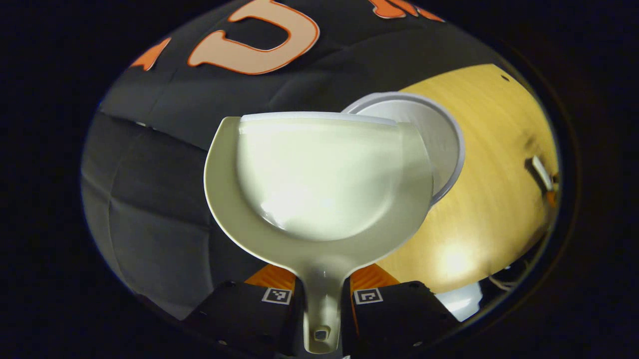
**Estimate how far from the lens the dustpan located at (319, 184) is. Answer in mm. Answer in JSON.**
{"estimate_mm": 149}

**which one closer to camera, pixel (324, 290) or pixel (295, 175)? Answer in JSON.**
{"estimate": "pixel (324, 290)"}

**Find the depth of pixel (280, 157). Answer in mm. Answer in JSON.**
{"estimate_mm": 149}

